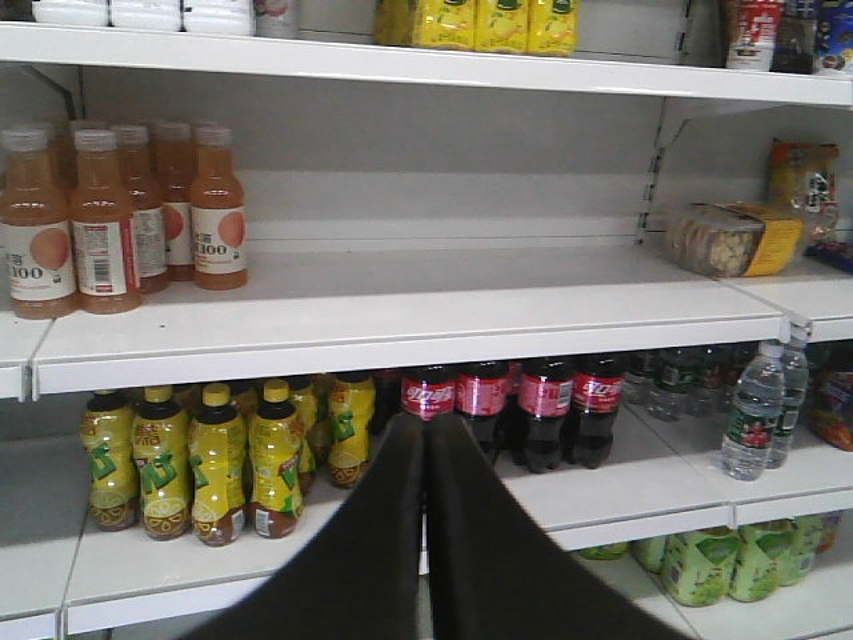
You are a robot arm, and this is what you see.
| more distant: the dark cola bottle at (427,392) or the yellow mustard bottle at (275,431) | the dark cola bottle |
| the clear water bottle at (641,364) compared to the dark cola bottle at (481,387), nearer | the dark cola bottle |
